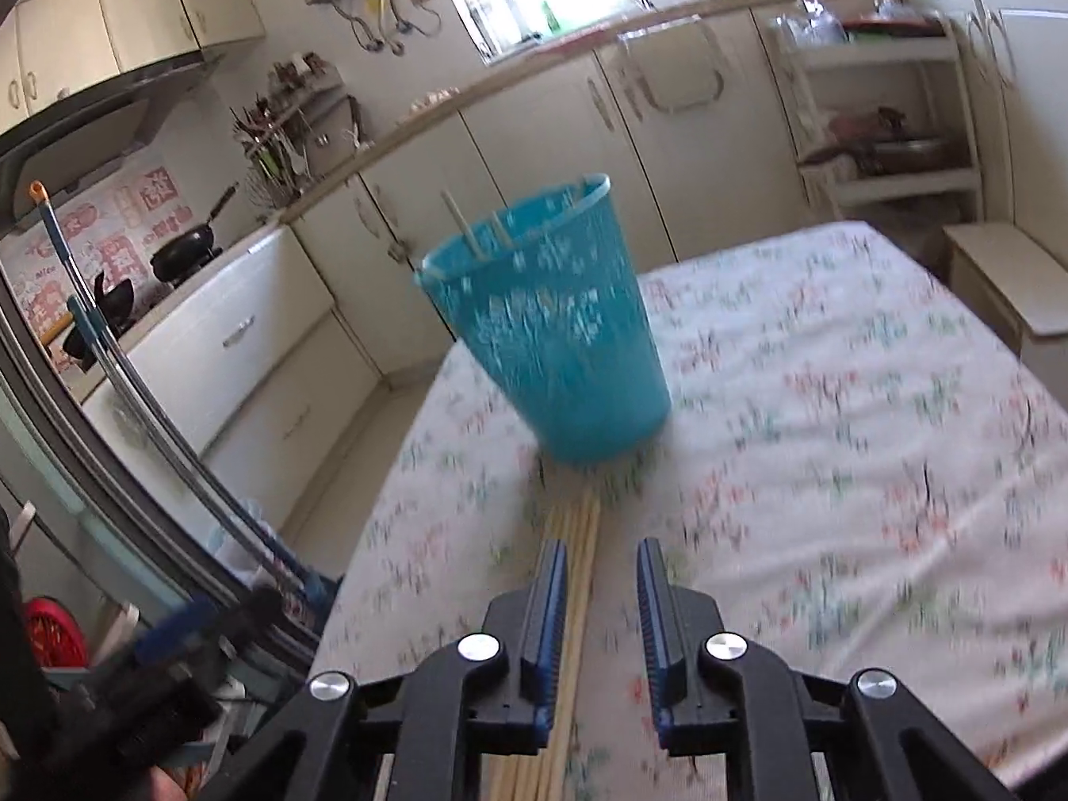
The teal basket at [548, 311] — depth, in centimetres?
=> 24.6 centimetres
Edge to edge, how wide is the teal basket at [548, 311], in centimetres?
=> 10.2 centimetres
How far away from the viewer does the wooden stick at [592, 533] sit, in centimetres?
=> 27.8 centimetres
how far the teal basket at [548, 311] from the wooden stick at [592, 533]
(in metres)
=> 0.126 metres
